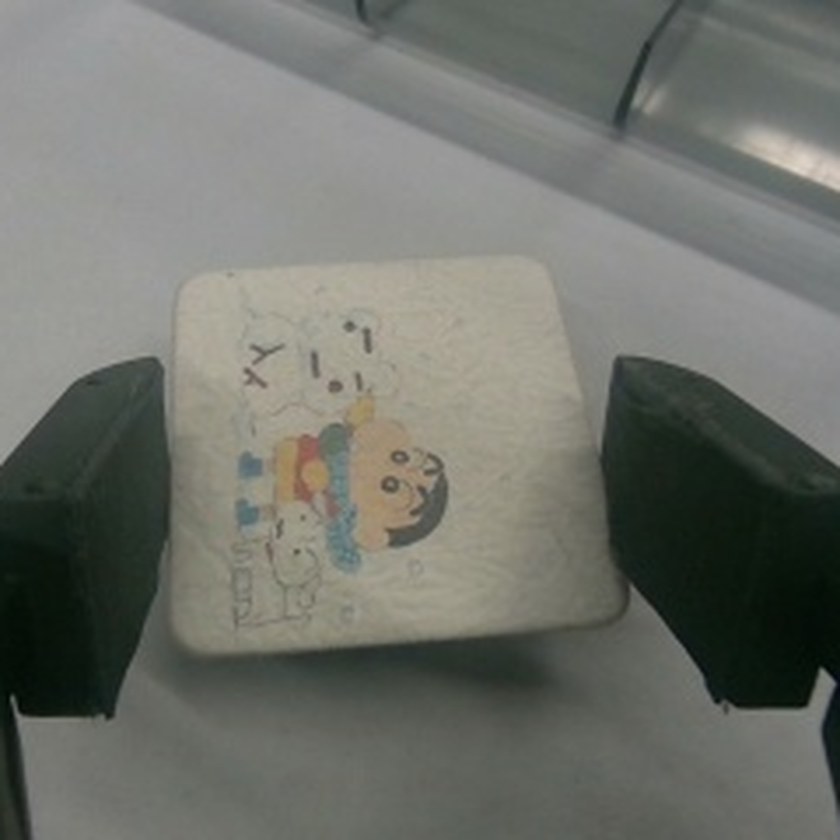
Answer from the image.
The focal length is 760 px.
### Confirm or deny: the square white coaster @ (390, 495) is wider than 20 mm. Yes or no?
yes

